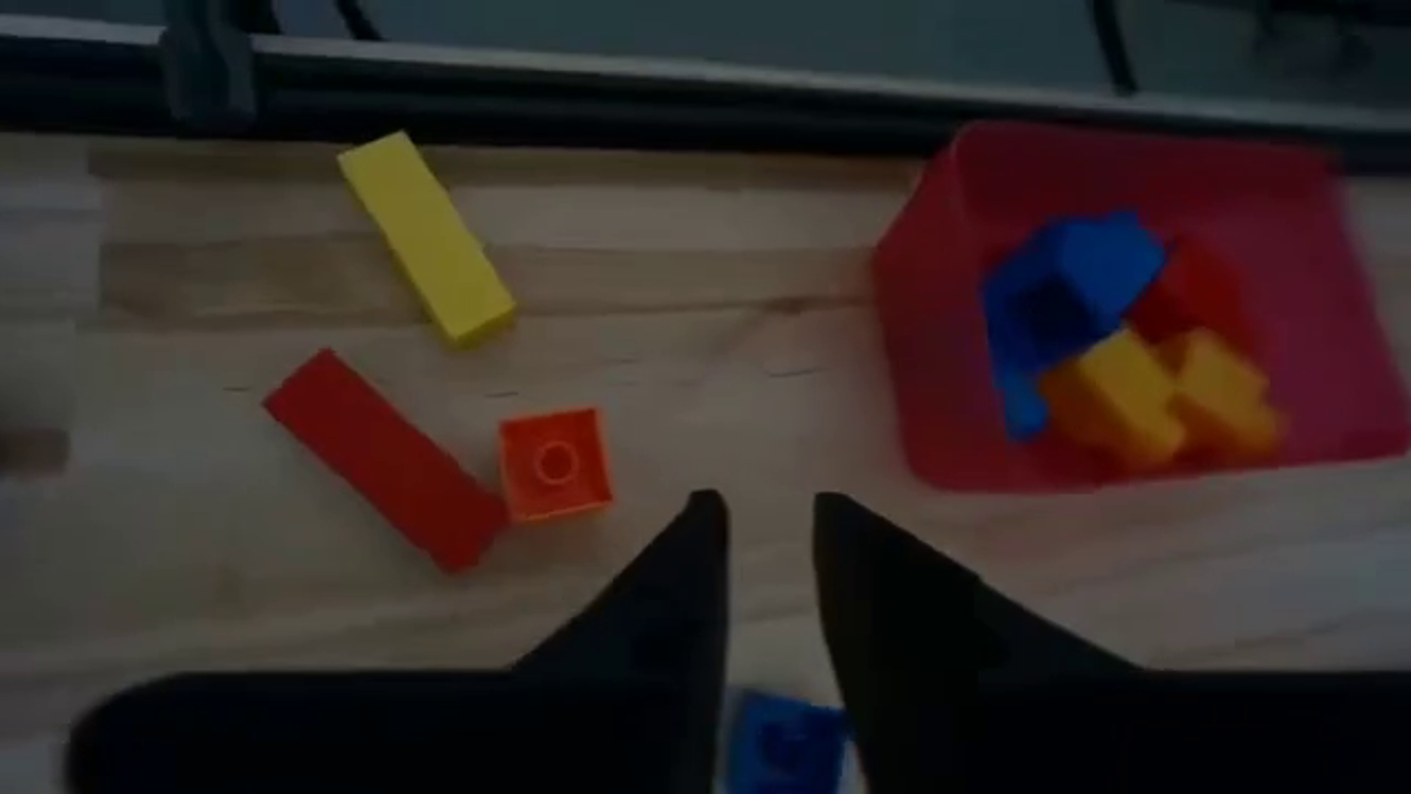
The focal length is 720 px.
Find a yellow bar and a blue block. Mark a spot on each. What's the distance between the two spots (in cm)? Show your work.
Yellow bar: at (431, 234), depth ≈ 23.2 cm
Blue block: at (785, 739), depth ≈ 23.1 cm
Offset in the image plane ≈ 20.1 cm
Depth offset = 23.2 - 23.1 = 0.1 cm
Straight-line distance = √(offset in the image plane² + depth offset²) = √(20.1² + 0.1²) = 20.1 cm
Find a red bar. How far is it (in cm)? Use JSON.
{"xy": [389, 459], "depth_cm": 21.2}
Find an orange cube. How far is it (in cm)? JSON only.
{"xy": [552, 468], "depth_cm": 21.9}
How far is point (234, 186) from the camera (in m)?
0.232
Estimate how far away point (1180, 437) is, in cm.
27.5
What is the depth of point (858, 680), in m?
0.082
